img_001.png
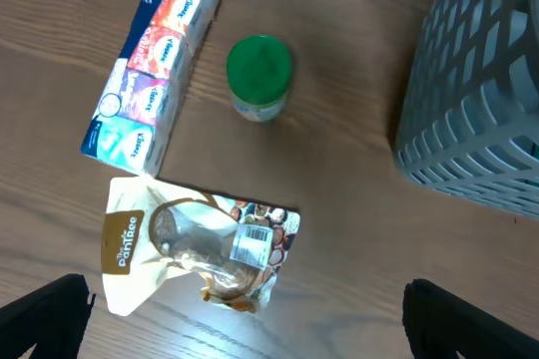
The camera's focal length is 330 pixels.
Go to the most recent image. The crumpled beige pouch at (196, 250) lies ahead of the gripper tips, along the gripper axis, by 19.7 cm.
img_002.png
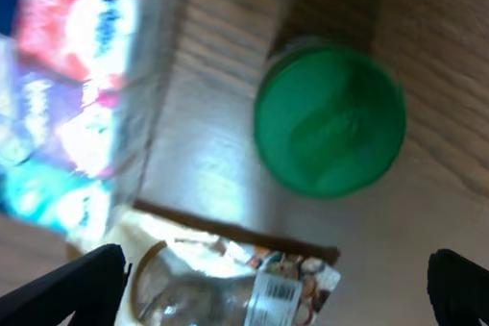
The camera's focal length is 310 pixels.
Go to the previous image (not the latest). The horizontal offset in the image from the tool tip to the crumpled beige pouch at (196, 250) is 5.2 cm to the left.
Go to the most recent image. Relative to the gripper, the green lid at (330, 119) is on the right.
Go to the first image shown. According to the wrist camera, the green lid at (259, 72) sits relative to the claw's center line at 2.7 cm up.
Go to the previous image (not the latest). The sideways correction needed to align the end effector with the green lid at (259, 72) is 1.3 cm to the right.
